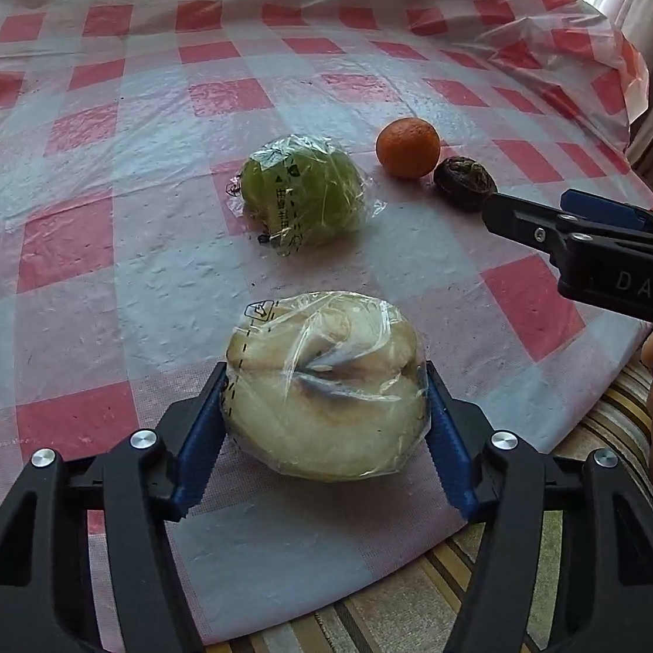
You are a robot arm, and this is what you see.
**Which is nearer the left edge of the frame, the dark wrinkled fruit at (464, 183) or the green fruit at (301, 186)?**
the green fruit

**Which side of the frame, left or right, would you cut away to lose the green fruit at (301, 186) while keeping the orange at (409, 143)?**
left

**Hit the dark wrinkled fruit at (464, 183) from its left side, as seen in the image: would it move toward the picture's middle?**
no

